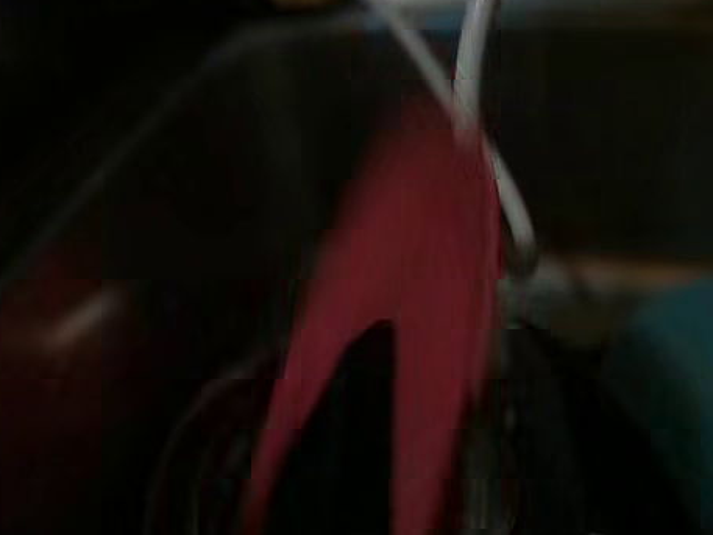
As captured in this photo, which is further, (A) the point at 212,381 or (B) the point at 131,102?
(A) the point at 212,381

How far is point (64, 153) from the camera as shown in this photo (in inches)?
10.61

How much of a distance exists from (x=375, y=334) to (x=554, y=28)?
27.7cm

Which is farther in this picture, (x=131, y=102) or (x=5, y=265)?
(x=131, y=102)

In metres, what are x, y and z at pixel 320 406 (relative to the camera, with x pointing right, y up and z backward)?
(-0.005, -0.019, -0.091)

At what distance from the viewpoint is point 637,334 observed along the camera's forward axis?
371 millimetres

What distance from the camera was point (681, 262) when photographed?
1.284 ft

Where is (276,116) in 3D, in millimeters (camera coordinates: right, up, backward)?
(-46, 88, -368)

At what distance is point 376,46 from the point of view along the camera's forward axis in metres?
0.354

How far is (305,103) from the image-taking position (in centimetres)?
37.0

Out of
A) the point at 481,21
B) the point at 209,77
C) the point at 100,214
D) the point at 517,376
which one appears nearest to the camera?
the point at 517,376

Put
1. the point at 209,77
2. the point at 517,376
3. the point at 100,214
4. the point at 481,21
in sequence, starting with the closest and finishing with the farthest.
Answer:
the point at 517,376
the point at 481,21
the point at 100,214
the point at 209,77

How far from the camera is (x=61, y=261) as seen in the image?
0.261 meters

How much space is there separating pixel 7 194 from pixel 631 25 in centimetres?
29.6

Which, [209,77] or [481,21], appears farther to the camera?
[209,77]

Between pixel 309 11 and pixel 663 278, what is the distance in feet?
0.903

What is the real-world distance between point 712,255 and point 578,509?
0.370 meters

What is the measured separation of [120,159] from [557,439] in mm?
258

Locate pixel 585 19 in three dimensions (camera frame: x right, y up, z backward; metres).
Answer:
(0.119, 0.129, -0.317)

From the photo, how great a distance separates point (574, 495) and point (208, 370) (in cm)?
31.1

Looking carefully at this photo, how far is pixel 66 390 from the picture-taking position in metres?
0.264

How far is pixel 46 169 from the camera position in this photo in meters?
0.262

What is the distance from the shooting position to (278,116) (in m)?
0.368
